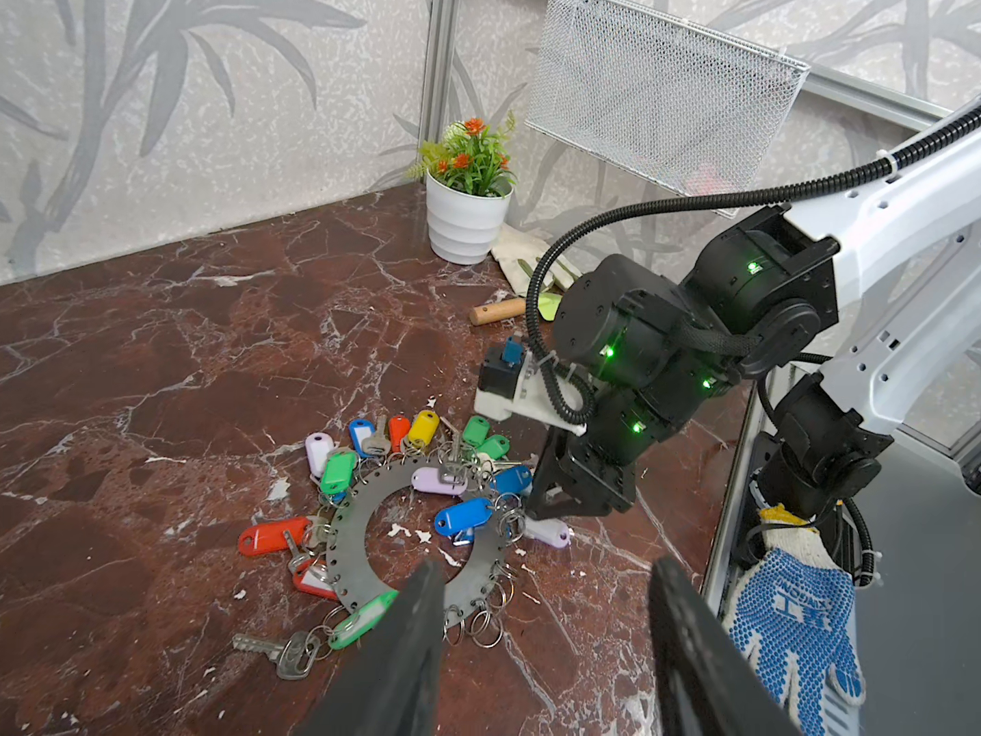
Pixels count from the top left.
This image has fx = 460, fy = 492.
If the key at (374, 446) were pushed farther away from the gripper in the camera view, which side of the gripper would it end up on, right or left?
Answer: left
To tow the blue dotted glove over to the blue tag at (470, 515), which way should the robot drag it, right or left?
Answer: left
If the blue dotted glove is dragged toward the blue tag at (470, 515), which side of the blue dotted glove trails, right or left?
Answer: right
A scan reads the image's pixels row by row starting from the bottom. Which does it reach first, the blue dotted glove or the key at (374, 446)?
Answer: the blue dotted glove
